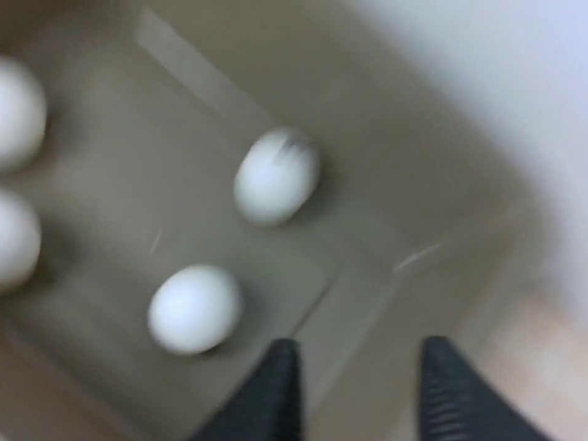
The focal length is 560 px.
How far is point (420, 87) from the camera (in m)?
0.265
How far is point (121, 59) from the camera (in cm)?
32.6
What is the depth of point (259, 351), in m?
0.311
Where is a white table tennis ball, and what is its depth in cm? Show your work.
Location: (196, 302)
Edge pixels: (155, 340), (234, 280)
Apparent size = √((234 − 155)² + (340 − 280)²) = 99 px
Real size ≈ 4.9 cm
Depth = focal length × real size ÷ apparent size = 560 × 4.9 ÷ 99 = 27.7 cm
